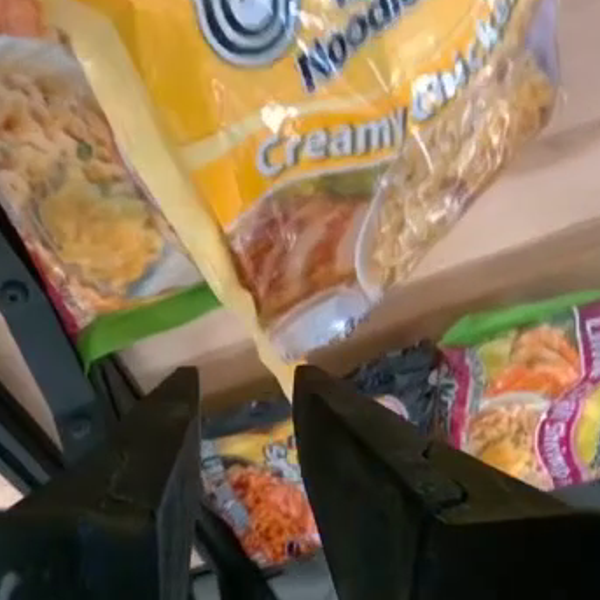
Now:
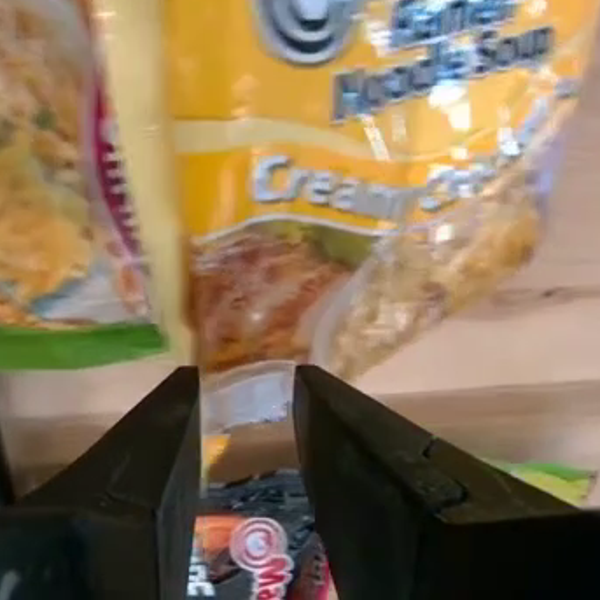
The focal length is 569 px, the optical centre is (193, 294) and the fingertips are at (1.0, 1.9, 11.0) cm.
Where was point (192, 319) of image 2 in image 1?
[245, 284]
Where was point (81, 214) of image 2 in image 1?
[140, 211]
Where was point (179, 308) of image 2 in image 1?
[233, 278]
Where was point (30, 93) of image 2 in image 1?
[69, 136]
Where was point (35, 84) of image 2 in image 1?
[70, 129]
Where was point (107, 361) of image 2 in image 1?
[204, 310]
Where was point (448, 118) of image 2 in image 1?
[414, 39]
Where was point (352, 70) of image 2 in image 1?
[310, 43]
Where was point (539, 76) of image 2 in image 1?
out of view
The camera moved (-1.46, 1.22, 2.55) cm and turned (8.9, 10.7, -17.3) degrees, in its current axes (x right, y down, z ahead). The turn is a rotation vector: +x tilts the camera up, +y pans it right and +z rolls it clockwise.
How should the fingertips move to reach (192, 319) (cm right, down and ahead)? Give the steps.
Match in image 1: (245, 284)
Lens distortion: small
With the camera's turn undone = (245, 284) rotated by (-8.9, -10.7, 17.3) degrees = (127, 372)
Shift in x = 127 − 192 = -65 px
Pixels from centre = 127 − 193 = -66 px
Depth = (focal length × move right − pixels from centre × move ahead) / shift = (569 × (-1.46) − (-66) × 2.55) / (-65) = (-830.74 − (-168.3)) / (-65) = -662.44 / (-65) = 10.2 cm
Right of the camera = (x − centre x) × depth / focal length = (192 − 193) × 10.2 / 569 = 0.0 cm
Down from the camera = (y − centre y) × depth / focal length = (319 − 294) × 10.2 / 569 = 0.4 cm
Offset = (right, down, depth) − fingertips = (0.0, 0.4, 10.2) − (1.0, 1.9, 11.0) = (-1.0, -1.5, -0.8) cm
Would the fingertips close on that exact spot? maybe
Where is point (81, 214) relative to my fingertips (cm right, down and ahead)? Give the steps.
Match in image 1: (140, 211)
Lens distortion: small
With the camera's turn undone = (140, 211) rotated by (-8.9, -10.7, 17.3) degrees = (47, 269)
Shift in y = 269 − 214 = 55 px
Pixels from centre = 269 − 294 = -25 px
Depth = (focal length × move down − pixels from centre × move ahead) / shift = (569 × 1.22 − (-25) × 2.55) / 55 = (694.18 − (-63.75)) / 55 = 757.93 / 55 = 13.8 cm
Right of the camera = (x − centre x) × depth / focal length = (81 − 193) × 13.8 / 569 = -2.7 cm
Down from the camera = (y − centre y) × depth / focal length = (214 − 294) × 13.8 / 569 = -1.9 cm
Offset = (right, down, depth) − fingertips = (-2.7, -1.9, 13.8) − (1.0, 1.9, 11.0) = (-3.7, -3.8, 2.8) cm
Would the fingertips close on that exact spot? no
